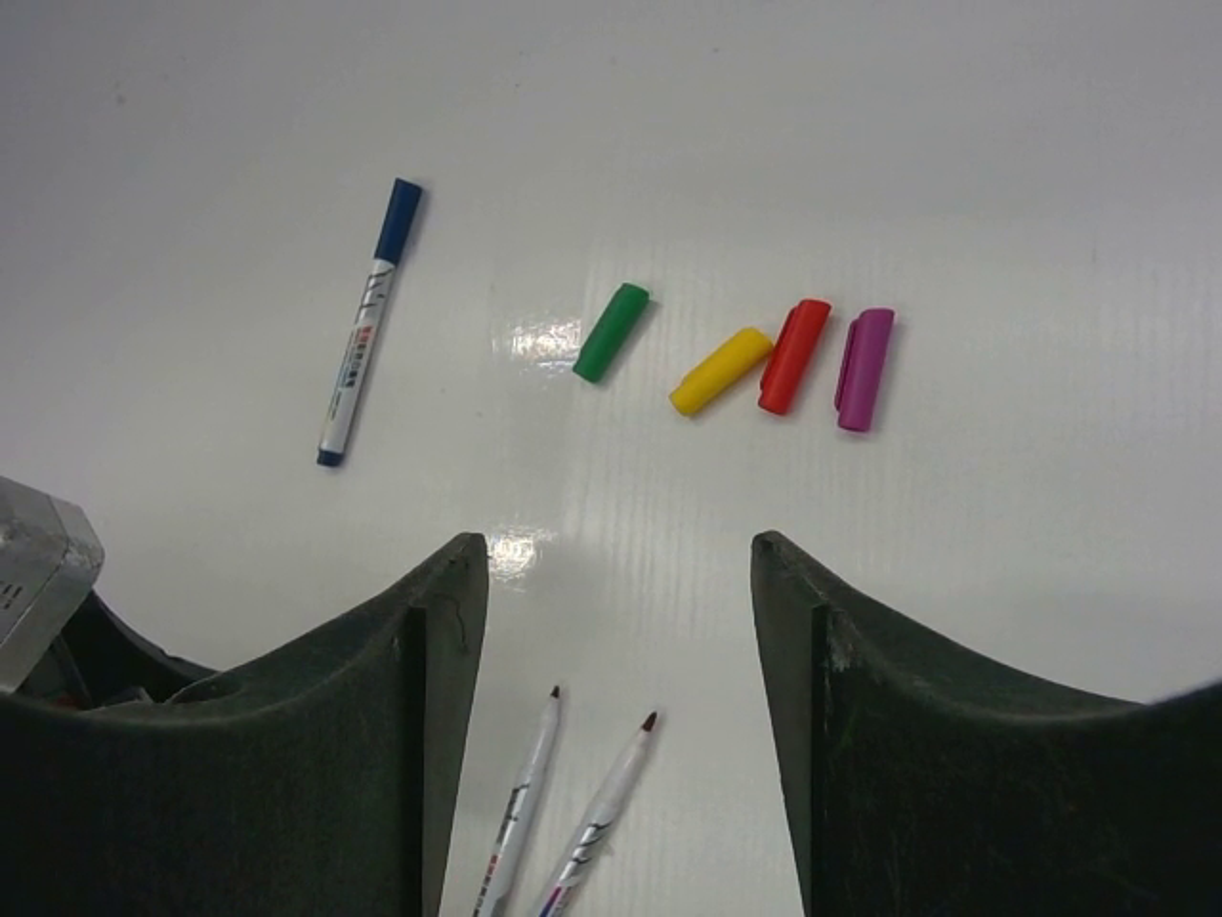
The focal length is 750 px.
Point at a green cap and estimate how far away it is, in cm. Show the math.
Position in the image: (631, 300)
Edge pixels: (582, 378), (639, 287)
Apparent size = √((639 - 582)² + (378 - 287)²) = 107 px
Actual size ≈ 4.2 cm
Distance from the camera = focal length · actual size / apparent size = 750 · 4.2 / 107 = 29.4 cm
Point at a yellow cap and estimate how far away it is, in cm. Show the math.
Position in the image: (732, 362)
Edge pixels: (676, 406), (763, 334)
Apparent size = √((763 - 676)² + (406 - 334)²) = 113 px
Actual size ≈ 4.1 cm
Distance from the camera = focal length · actual size / apparent size = 750 · 4.1 / 113 = 27.2 cm
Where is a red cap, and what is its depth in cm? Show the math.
Position in the image: (808, 316)
Edge pixels: (769, 409), (814, 300)
Apparent size = √((814 - 769)² + (409 - 300)²) = 118 px
Actual size ≈ 4.1 cm
Distance from the camera = focal length · actual size / apparent size = 750 · 4.1 / 118 = 26.1 cm
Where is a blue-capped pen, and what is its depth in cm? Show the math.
Position in the image: (405, 195)
Edge pixels: (327, 464), (409, 184)
Apparent size = √((409 - 327)² + (464 - 184)²) = 292 px
Actual size ≈ 13.7 cm
Distance from the camera = focal length · actual size / apparent size = 750 · 13.7 / 292 = 35.2 cm
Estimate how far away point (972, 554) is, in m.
0.24
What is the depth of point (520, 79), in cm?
34.5
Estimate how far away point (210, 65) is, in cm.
44.4
